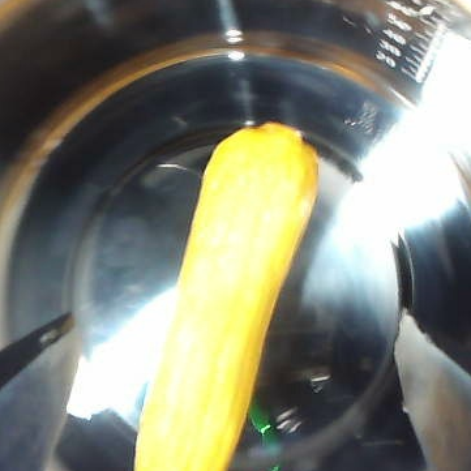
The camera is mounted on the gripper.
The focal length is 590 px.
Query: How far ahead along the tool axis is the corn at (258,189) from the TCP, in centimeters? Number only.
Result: 6.8
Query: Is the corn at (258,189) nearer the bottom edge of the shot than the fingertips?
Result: No
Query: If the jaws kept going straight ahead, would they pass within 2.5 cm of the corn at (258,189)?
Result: Yes
